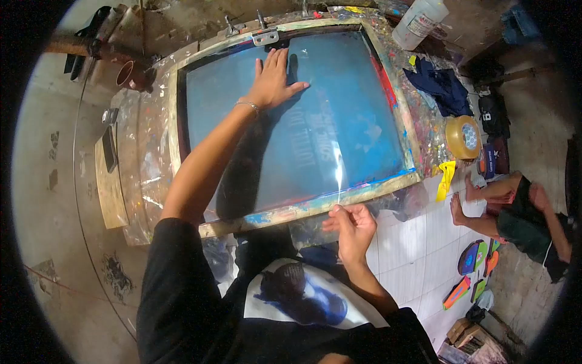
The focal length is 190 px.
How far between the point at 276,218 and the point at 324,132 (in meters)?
0.20

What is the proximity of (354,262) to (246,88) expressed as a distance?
429 millimetres

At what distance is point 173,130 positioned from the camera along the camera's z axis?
34.8cm

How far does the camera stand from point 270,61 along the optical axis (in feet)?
1.12

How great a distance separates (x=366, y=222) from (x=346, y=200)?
5.7 cm

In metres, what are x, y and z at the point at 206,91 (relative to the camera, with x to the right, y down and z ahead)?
(-0.223, -0.220, 0.377)

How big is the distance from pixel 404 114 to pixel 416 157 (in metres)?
0.10

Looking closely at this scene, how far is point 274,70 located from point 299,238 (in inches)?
14.33

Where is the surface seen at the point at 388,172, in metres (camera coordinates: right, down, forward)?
(0.206, -0.019, 0.386)

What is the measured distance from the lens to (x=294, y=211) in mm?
352

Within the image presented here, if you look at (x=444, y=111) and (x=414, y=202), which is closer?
(x=444, y=111)

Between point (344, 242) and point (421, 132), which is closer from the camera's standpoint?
point (344, 242)

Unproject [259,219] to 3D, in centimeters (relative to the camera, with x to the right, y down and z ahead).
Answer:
(-7.4, 7.4, 35.2)

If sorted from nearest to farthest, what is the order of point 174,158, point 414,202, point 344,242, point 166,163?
point 344,242, point 174,158, point 166,163, point 414,202

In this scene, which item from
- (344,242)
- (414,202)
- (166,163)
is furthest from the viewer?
(414,202)

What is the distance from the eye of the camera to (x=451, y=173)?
39.1cm

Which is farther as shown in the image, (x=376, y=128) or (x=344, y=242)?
(x=376, y=128)

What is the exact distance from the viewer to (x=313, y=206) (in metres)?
0.35

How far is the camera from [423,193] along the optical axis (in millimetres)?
829

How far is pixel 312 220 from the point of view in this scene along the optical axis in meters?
0.39

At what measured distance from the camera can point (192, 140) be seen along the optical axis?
0.39 metres

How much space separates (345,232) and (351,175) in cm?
13.1

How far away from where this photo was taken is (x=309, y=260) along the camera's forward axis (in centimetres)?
42.0
